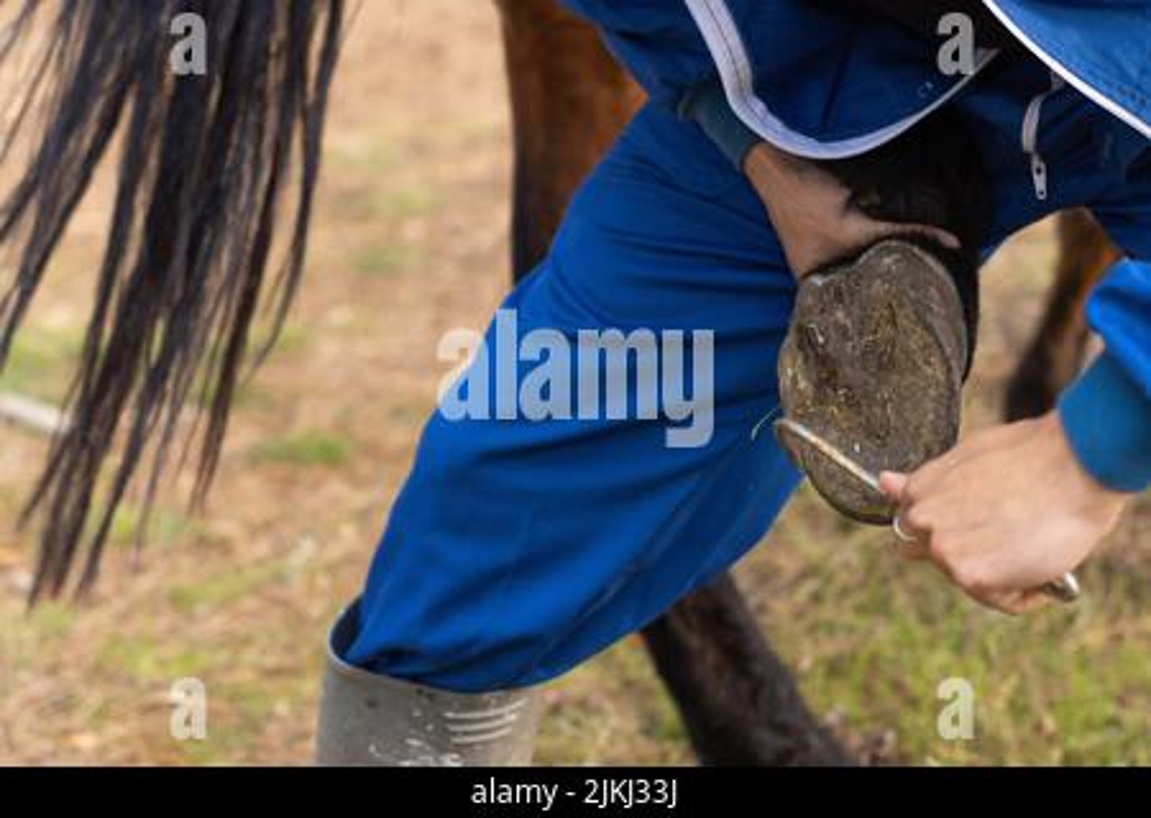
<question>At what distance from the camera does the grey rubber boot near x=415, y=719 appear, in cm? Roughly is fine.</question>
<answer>Close to 220cm.</answer>
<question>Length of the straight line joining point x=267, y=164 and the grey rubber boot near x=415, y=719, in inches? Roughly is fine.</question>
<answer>About 16in.</answer>
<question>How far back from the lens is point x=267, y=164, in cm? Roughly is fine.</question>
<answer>That's 226cm.</answer>
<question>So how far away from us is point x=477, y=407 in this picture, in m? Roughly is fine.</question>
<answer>That's 2.09m.</answer>
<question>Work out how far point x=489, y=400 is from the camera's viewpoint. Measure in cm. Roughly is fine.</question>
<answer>It's about 208cm away.</answer>
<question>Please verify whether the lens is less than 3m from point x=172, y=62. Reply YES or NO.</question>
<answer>YES</answer>
